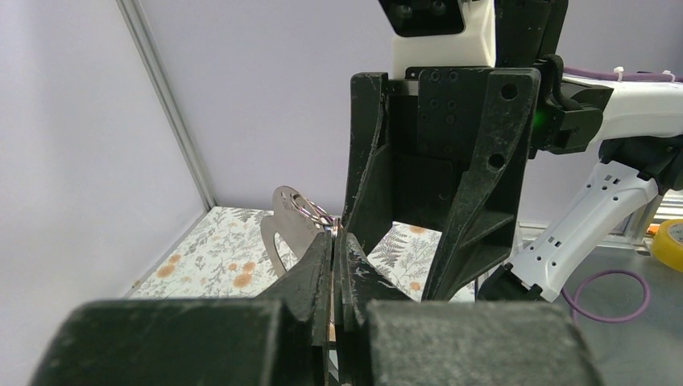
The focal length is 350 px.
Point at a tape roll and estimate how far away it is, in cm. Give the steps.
Location: (667, 244)
Opposite edges: (666, 221), (666, 264)
Apparent size = 264 - 221 = 43 px
Real size ~ 8.3 cm
Depth = focal length * real size / apparent size = 350 * 8.3 / 43 = 67.6 cm
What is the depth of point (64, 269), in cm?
64.3
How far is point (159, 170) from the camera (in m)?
0.842
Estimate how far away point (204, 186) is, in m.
0.970
